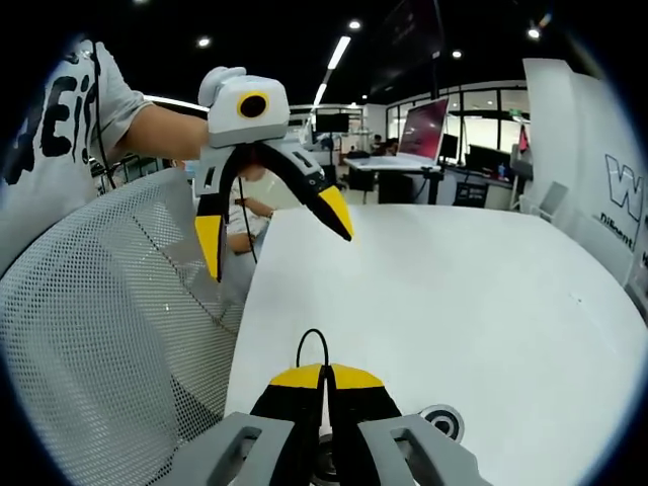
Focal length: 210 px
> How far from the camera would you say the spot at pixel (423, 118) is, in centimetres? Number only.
56.4
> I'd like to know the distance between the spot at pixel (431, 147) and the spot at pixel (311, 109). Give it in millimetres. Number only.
4568
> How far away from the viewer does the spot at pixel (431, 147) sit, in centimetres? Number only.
52.3
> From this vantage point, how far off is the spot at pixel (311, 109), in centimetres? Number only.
395.8
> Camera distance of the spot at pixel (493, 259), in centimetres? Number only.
30.3
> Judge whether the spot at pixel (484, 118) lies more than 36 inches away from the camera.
Yes.
